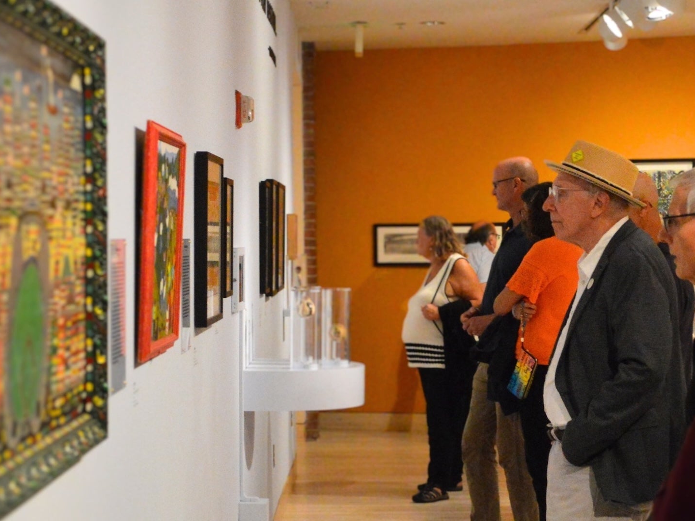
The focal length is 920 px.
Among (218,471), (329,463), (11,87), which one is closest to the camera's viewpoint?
(11,87)

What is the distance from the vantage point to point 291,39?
663 cm

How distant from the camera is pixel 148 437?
83.2 inches

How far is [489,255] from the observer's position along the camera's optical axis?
7.20 m

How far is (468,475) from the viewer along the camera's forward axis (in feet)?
14.3

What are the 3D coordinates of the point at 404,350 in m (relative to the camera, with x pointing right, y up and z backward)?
(0.51, -0.80, -8.10)

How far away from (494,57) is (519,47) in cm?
22

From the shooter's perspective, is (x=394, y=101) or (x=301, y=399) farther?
(x=394, y=101)

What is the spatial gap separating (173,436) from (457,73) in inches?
239

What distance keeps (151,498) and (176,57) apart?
1.14 metres

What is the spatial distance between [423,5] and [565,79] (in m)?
1.92

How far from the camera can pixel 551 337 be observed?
3.57 m

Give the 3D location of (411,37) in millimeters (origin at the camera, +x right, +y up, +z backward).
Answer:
(528, 1831, -7519)

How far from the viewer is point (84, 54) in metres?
1.51

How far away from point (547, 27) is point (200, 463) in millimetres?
5458

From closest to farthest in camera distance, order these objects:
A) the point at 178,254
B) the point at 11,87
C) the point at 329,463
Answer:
the point at 11,87, the point at 178,254, the point at 329,463

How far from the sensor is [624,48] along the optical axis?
7735 millimetres

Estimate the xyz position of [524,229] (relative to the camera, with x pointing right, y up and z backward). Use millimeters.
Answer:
(742, 128, -3843)

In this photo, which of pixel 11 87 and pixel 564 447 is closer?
pixel 11 87

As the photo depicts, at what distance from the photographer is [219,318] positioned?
9.92 feet

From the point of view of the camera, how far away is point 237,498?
356 centimetres

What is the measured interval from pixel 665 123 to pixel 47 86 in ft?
23.6

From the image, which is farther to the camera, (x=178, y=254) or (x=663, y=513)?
(x=178, y=254)
